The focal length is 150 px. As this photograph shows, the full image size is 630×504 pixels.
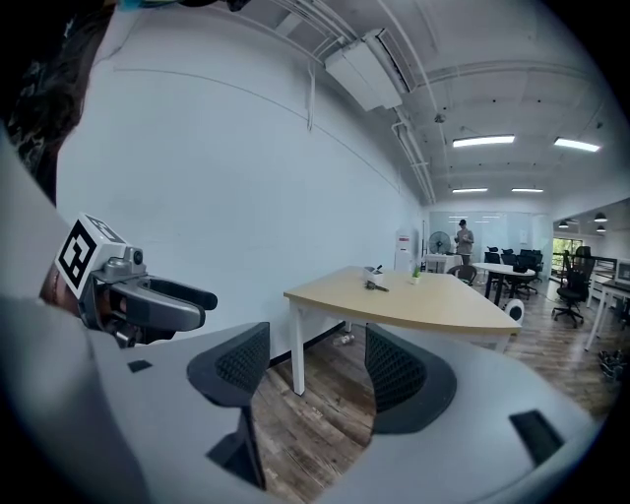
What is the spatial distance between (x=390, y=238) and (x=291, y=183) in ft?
7.404

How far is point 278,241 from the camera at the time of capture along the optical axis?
3.394 feet

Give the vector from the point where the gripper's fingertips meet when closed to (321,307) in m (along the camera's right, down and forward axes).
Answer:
(0.037, 0.197, 0.518)

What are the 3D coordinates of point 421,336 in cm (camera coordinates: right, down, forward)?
(5.9, 4.7, 6.4)

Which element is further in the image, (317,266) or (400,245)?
(400,245)

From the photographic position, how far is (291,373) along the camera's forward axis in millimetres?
970

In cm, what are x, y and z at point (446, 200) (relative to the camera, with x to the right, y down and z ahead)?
(467.9, -179.0, 408.4)

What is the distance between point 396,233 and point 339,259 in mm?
2060

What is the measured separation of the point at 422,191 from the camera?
4.351 metres

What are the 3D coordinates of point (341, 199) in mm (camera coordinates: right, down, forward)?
(283, -548, 1519)

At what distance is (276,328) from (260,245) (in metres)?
0.639

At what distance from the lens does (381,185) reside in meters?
2.295

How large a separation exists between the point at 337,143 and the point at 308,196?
33.48 inches

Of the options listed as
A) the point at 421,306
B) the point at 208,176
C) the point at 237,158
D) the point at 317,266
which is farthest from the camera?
the point at 317,266

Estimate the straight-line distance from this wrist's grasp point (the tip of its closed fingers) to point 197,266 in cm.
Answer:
85.8

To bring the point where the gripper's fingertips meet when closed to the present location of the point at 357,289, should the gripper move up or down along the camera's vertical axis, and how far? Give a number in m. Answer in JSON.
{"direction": "down", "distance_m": 0.164}

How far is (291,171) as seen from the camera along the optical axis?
1077 mm

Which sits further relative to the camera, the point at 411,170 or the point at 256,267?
the point at 411,170

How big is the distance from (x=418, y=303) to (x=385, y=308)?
0.582 feet

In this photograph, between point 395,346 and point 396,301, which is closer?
point 395,346

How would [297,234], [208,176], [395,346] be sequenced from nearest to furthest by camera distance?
[395,346] < [208,176] < [297,234]

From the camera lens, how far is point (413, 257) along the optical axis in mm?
4080

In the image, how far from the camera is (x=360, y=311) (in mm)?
532

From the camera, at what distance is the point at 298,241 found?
3.797 feet

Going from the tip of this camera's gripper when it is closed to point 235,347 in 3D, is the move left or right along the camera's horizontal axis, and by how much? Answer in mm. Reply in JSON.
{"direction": "left", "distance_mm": 29}

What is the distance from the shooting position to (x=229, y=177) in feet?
2.533

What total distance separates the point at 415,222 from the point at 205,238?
17.670 ft
